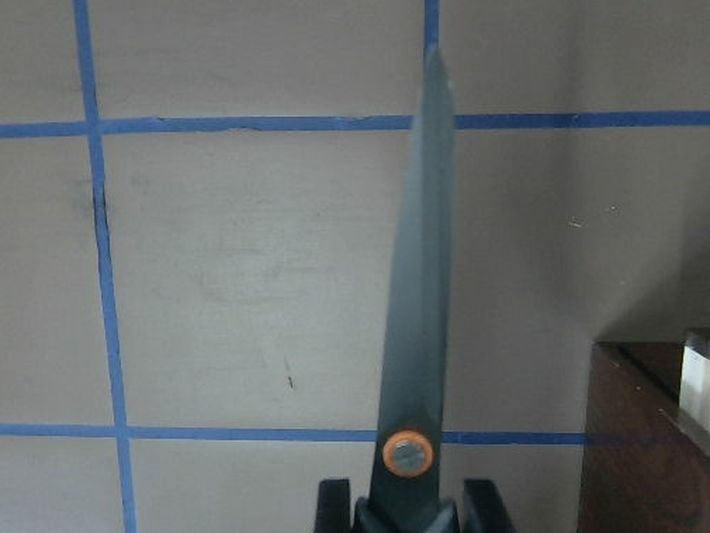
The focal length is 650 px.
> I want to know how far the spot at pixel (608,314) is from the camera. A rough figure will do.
About 479 millimeters from the camera.
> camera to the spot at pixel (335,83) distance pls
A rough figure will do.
454 millimeters, roughly.
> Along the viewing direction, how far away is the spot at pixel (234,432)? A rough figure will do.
The depth is 511 millimeters.
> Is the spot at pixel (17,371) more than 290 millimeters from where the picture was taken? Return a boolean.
true
